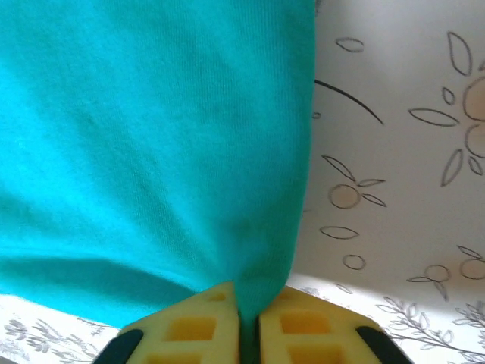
tool tip to the teal t-shirt at pixel 155,115, distance please
Use mm.
About 62 millimetres.
